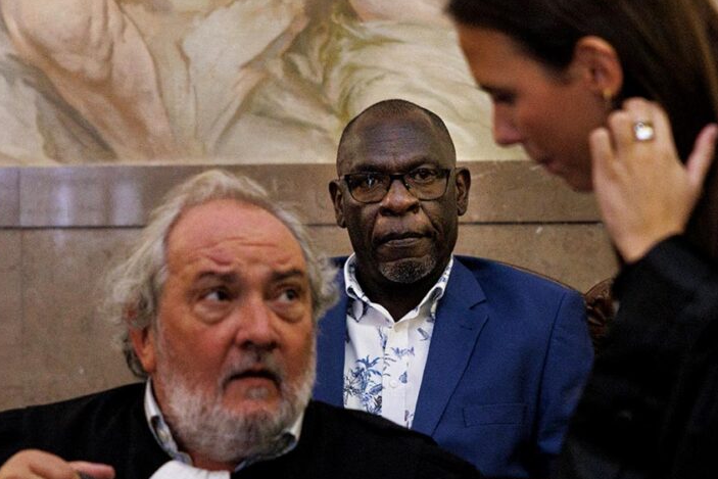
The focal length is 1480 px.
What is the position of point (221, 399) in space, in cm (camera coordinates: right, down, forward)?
(-28, 33, 307)

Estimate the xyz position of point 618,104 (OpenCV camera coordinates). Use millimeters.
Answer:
(368, -192, 2096)

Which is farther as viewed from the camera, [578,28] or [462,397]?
[462,397]

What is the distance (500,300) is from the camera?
446cm

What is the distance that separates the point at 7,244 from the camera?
6555 mm

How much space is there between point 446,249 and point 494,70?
7.79ft

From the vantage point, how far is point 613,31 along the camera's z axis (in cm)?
206

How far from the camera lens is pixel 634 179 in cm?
203

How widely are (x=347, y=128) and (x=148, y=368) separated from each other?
152cm

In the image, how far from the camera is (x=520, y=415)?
13.6ft

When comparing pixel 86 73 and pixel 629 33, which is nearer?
pixel 629 33

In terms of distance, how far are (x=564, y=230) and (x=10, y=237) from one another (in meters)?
2.41

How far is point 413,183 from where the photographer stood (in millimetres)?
4501

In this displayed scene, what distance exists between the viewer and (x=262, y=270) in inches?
125

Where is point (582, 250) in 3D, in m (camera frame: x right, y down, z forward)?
(0.93, 0.05, 6.11)

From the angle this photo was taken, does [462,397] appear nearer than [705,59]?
No

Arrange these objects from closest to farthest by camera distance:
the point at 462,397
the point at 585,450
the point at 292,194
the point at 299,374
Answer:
1. the point at 585,450
2. the point at 299,374
3. the point at 462,397
4. the point at 292,194

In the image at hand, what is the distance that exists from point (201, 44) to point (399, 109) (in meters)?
2.05

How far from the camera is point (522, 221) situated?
615 cm

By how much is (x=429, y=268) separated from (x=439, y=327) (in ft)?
0.61

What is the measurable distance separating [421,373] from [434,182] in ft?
1.94

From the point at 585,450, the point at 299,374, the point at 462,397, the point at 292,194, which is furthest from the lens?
the point at 292,194

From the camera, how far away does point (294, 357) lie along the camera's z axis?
313 cm
